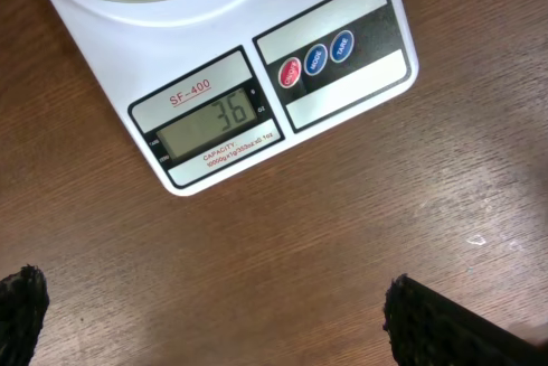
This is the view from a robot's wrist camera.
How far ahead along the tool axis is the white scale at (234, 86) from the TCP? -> about 11.7 centimeters
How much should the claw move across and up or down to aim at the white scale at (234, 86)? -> right: 0.6 centimeters, up: 2.6 centimeters
